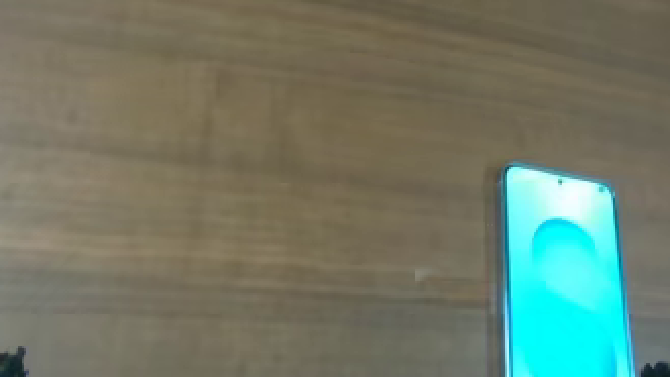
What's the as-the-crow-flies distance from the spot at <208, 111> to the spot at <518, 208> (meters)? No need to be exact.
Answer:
0.16 m
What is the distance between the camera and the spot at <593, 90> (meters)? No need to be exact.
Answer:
0.40 m
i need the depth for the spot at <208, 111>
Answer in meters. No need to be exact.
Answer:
0.31 m
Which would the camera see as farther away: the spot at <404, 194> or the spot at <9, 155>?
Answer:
the spot at <404, 194>
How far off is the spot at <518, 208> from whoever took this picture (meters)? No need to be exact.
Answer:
0.34 m
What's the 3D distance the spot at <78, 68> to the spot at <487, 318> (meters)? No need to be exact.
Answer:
0.22 m
